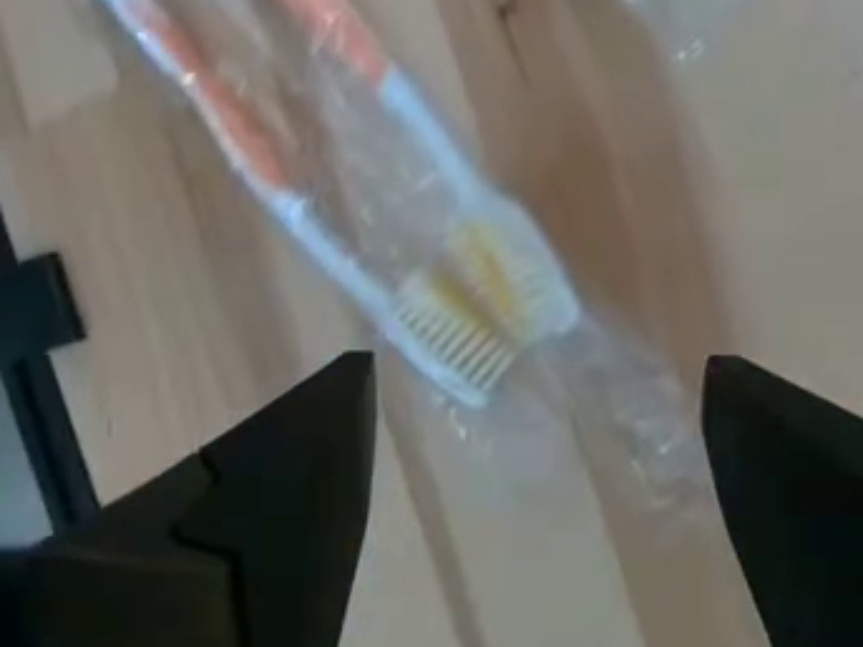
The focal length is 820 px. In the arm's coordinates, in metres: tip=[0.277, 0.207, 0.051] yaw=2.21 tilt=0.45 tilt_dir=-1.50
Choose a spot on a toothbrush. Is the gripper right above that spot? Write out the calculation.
Toothbrush: at (439, 331)
Going straight down, the gripper lands at: (631, 303)
Offset right in the picture ≈ -0.043 m
Offset up in the picture ≈ -0.009 m
Picture right, in the arm's axes = (cos(yaw), sin(yaw)) = (cos(2.21), sin(2.21)) = (-0.597, 0.803)
Picture up, in the arm's axes = (-sin(yaw), cos(yaw)) = (-0.803, -0.597)
Move = offset right * picture right + offset up * picture up = -0.043 * (-0.597, 0.803) + (-0.009) * (-0.803, -0.597) = (0.033, -0.029) m
Goal = tip + move = (0.277, 0.207) + (0.033, -0.029) = (0.310, 0.178) m
Distance to move = sqrt(0.033^2 + (-0.029)^2) = 0.044 m
Lined up (within 0.02 m)? 0.044 >= 0.02, so no
